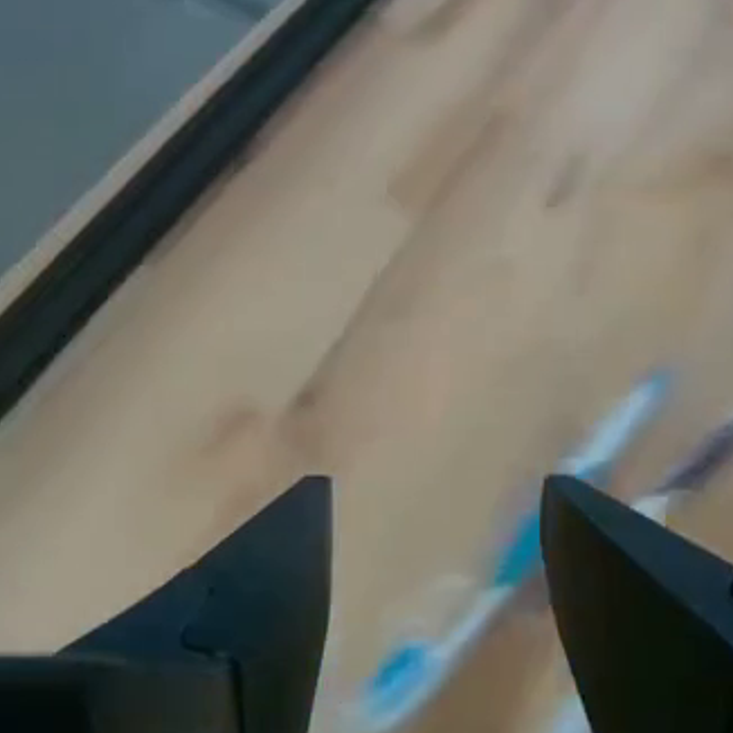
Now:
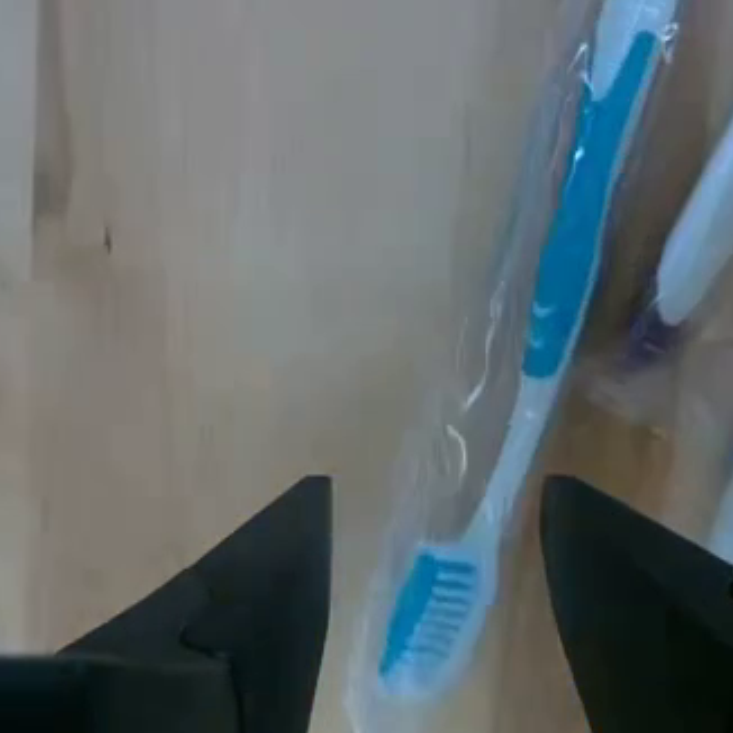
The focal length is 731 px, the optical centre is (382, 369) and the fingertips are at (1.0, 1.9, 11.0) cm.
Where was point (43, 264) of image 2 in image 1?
[287, 431]
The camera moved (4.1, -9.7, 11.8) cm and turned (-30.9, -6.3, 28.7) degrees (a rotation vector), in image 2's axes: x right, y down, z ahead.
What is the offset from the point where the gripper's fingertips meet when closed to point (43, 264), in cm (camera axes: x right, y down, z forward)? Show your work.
In image 1: (287, 431)
Lens distortion: small
Corrected for the turn = (287, 431) rotated by (30.9, 6.3, -28.7) degrees = (302, 54)
Disparity in x = 302 − 43 = 259 px
Pixels from centre = 302 − 382 = -80 px
Depth = (focal length × move right − pixels from centre × move ahead) ÷ disparity = (731 × 4.1 − (-80) × 11.8) ÷ 259 = (2997.1 − (-944)) ÷ 259 = 3941.1 ÷ 259 = 15.2 cm
Right of the camera = (x − centre x) × depth ÷ focal length = (43 − 382) × 15.2 ÷ 731 = -7.0 cm
Down from the camera = (y − centre y) × depth ÷ focal length = (264 − 369) × 15.2 ÷ 731 = -2.2 cm
From the fingertips = (right, down, depth) − fingertips = (-7.0, -2.2, 15.2) − (1.0, 1.9, 11.0) = (-8.0, -4.1, 4.2) cm
If I closed now, would that point be between the fingertips? no
